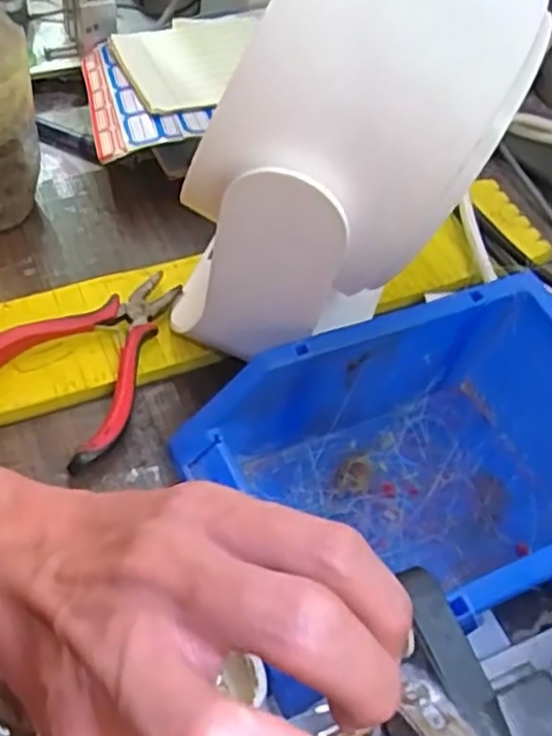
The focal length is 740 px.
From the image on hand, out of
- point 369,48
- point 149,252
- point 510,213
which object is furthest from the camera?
point 510,213

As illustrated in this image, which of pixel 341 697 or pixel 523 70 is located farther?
pixel 523 70

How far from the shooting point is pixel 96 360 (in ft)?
1.23

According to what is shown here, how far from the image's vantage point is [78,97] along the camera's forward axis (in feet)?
1.77

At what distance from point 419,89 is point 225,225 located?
0.289 feet

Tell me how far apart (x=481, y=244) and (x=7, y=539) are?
337mm

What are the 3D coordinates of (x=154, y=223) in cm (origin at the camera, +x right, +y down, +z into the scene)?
(-7.7, -9.2, 46.0)

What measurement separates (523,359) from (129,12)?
37.7 cm

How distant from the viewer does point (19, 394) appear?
357 millimetres

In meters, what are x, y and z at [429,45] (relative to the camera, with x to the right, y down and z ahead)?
(0.053, -0.112, 0.257)

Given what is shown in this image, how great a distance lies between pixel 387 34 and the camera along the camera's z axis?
25.6 cm

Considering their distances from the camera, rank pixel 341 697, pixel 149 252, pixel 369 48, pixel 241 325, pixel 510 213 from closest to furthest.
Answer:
1. pixel 341 697
2. pixel 369 48
3. pixel 241 325
4. pixel 149 252
5. pixel 510 213

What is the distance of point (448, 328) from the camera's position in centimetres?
34.1

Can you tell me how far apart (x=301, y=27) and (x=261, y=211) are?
67mm

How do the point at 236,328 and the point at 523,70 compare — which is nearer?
the point at 523,70

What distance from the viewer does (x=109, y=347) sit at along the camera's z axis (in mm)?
382

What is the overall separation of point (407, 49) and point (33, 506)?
0.643 ft

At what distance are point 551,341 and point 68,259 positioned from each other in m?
0.27

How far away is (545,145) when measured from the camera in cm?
53.1

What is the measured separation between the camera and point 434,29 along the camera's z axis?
257 mm

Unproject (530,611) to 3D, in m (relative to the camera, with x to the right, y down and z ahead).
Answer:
(0.113, 0.108, 0.341)

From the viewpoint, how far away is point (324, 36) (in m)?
0.25

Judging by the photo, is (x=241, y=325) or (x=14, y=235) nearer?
(x=241, y=325)
